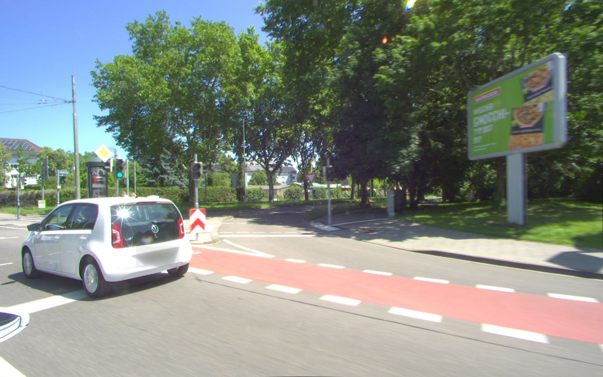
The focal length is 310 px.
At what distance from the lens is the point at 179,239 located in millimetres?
5204

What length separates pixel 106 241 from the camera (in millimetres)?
4458

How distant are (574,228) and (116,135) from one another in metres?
37.0

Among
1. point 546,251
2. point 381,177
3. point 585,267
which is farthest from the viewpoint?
point 381,177

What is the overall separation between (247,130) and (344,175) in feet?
62.7

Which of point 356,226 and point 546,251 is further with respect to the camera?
point 356,226

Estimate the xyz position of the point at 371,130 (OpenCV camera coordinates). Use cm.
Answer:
(394, -349, 1747)

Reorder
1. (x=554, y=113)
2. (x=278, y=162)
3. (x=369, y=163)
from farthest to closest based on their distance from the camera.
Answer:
1. (x=278, y=162)
2. (x=369, y=163)
3. (x=554, y=113)

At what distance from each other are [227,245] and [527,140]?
417 inches

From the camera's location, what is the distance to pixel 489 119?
12.2 m

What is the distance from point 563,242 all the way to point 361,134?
43.0ft

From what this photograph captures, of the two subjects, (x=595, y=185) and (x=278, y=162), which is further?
(x=278, y=162)

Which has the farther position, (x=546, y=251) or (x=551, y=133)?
(x=551, y=133)

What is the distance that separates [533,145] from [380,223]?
6.94 meters

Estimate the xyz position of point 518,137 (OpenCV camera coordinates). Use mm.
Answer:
(7689, -1935, 10940)

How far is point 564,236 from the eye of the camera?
8887 mm

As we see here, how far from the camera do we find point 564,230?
30.7 ft

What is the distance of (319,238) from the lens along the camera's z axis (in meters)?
11.5

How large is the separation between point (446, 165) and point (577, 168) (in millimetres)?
7047

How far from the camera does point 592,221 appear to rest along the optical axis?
985cm

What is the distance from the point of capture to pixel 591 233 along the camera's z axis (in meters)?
8.66

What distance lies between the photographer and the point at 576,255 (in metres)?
7.19

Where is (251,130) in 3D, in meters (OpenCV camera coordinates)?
(-5.84, -7.15, 35.99)
